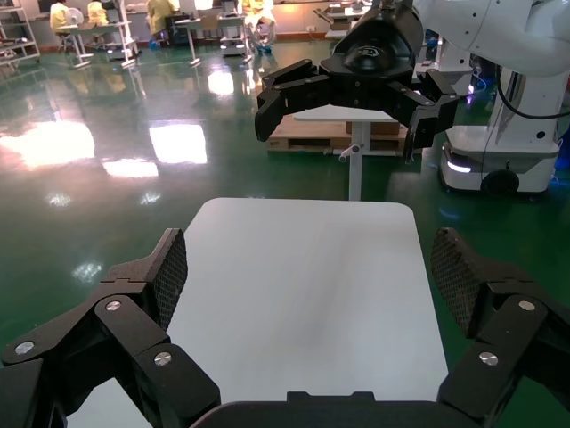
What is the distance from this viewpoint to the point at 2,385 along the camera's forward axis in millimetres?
80

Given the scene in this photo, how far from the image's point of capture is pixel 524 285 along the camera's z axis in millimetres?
118

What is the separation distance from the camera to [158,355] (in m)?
0.087

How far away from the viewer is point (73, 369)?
0.317 feet

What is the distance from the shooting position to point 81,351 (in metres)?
0.096

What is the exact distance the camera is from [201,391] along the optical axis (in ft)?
0.253
